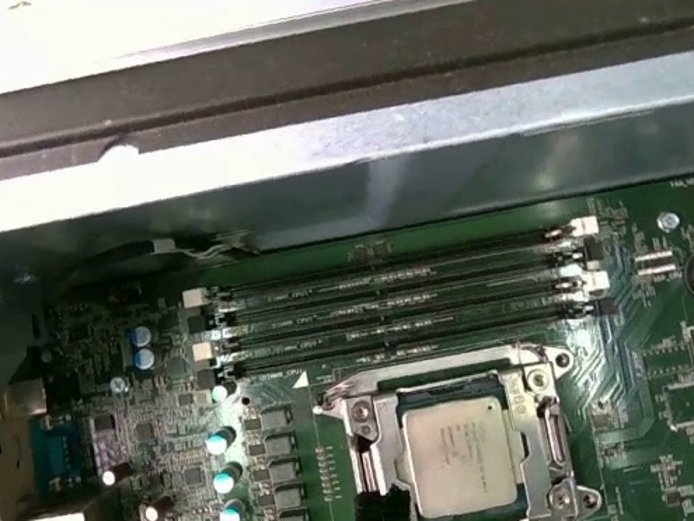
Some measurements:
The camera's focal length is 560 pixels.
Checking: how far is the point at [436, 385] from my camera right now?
21.3 centimetres

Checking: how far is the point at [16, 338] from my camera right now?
17.1 centimetres

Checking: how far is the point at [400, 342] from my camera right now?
21.9 centimetres

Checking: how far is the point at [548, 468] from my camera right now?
21.1 centimetres

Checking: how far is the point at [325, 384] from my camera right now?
21.9 centimetres

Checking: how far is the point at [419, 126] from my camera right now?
7.6 centimetres

